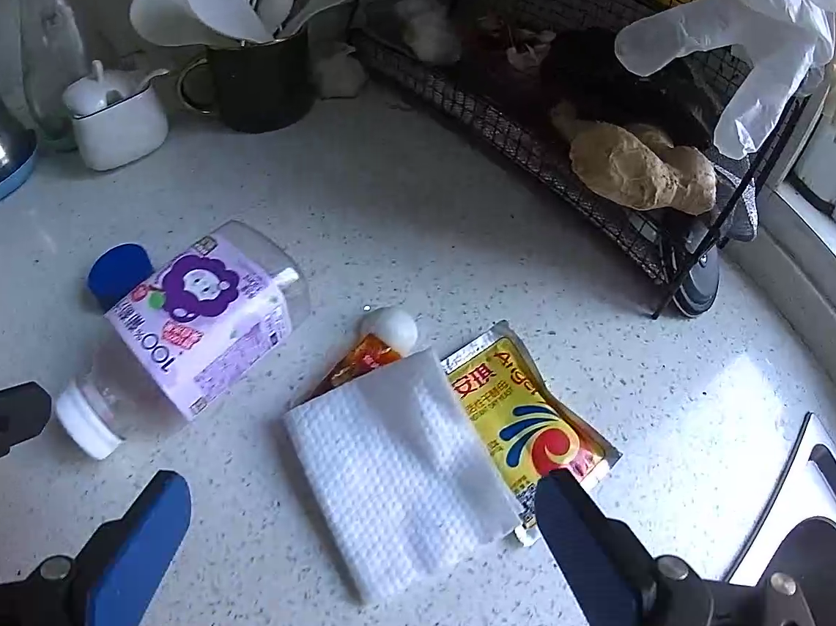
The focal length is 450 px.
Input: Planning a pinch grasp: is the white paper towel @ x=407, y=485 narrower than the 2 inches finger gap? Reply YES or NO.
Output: NO.
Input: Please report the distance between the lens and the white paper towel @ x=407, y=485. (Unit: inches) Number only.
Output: 7.6
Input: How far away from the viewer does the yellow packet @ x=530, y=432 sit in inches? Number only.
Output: 7.7
